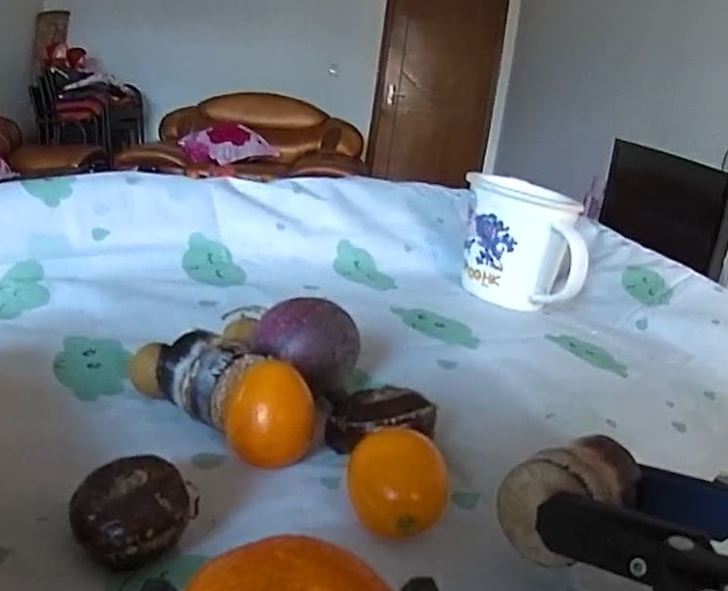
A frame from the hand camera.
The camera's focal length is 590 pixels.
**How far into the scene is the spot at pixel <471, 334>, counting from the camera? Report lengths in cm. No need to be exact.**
39 centimetres

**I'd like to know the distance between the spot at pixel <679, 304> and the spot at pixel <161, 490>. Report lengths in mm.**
468 millimetres

